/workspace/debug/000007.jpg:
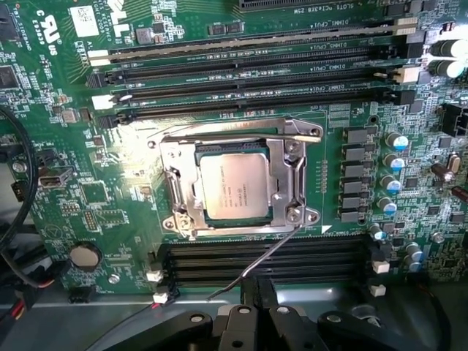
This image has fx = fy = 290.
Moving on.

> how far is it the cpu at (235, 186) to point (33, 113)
About 126mm
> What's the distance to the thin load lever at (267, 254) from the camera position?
About 193mm
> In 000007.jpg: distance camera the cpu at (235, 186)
About 172mm
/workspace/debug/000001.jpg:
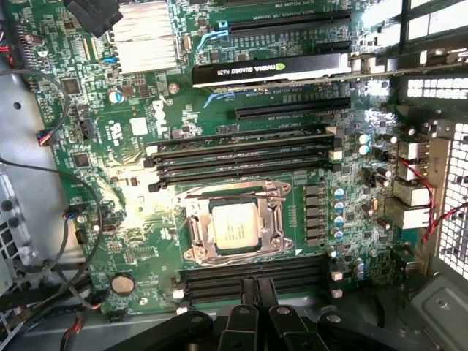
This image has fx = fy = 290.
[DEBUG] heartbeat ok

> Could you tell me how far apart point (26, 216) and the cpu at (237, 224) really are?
About 202mm
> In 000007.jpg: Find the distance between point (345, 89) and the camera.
About 153mm
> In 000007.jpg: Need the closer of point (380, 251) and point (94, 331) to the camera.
Point (380, 251)
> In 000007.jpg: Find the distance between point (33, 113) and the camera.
About 167mm
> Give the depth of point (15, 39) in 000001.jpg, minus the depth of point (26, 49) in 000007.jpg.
55mm
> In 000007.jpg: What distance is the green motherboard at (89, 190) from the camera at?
About 188mm
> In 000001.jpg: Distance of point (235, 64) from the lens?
About 156mm
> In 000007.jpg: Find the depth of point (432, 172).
About 170mm
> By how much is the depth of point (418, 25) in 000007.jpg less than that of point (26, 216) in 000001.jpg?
133mm
